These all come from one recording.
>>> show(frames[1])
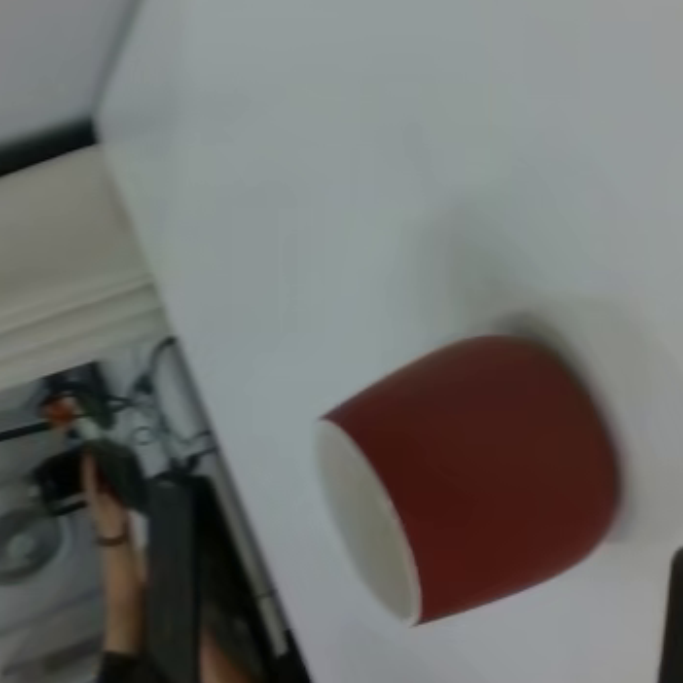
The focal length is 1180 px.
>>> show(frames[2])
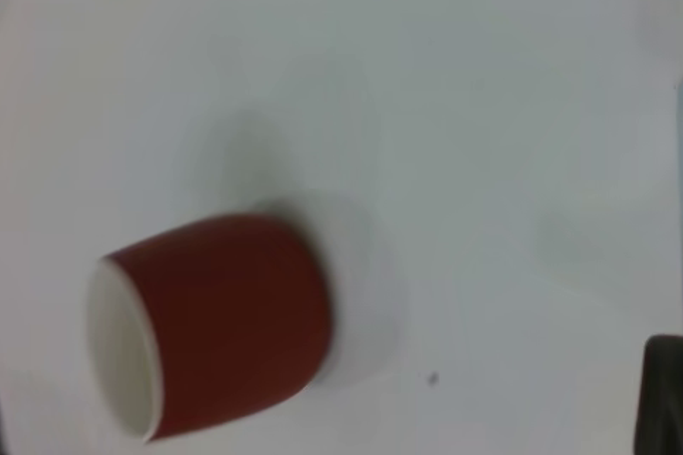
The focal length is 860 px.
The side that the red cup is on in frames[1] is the right.
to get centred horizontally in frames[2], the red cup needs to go right.
